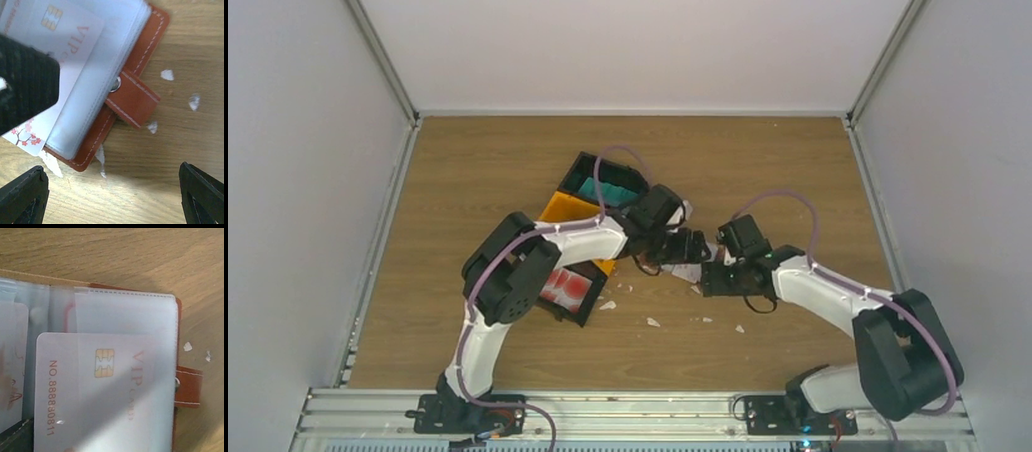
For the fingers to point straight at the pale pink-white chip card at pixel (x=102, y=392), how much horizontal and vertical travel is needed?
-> Left by 1.3 centimetres, up by 1.0 centimetres.
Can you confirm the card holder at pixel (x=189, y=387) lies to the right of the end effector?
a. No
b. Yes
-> b. Yes
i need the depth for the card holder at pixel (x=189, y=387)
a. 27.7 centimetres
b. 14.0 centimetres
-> b. 14.0 centimetres
